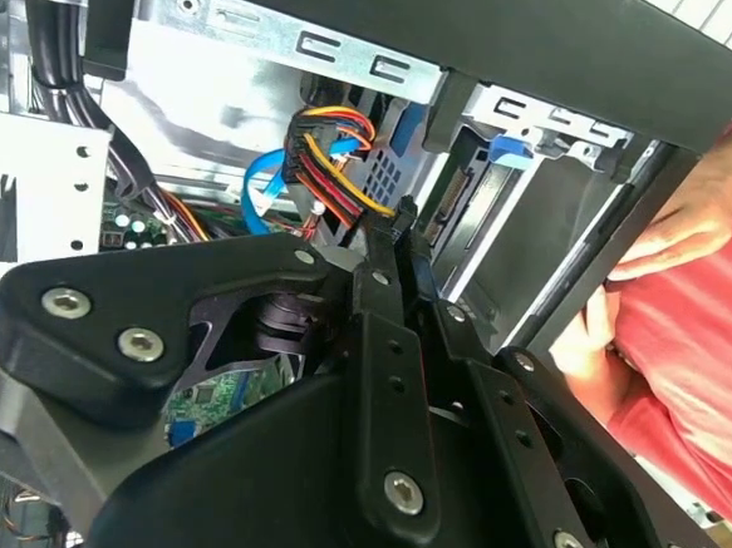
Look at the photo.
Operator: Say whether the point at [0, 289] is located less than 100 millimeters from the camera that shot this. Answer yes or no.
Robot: yes
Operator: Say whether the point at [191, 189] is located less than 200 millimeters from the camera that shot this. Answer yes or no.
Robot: no
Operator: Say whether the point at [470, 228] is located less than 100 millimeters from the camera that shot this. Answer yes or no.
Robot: no
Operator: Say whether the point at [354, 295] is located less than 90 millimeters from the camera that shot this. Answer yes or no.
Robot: no
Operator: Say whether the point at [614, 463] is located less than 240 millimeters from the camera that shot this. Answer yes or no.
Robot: yes
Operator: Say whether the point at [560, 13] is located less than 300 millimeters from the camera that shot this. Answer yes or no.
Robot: yes
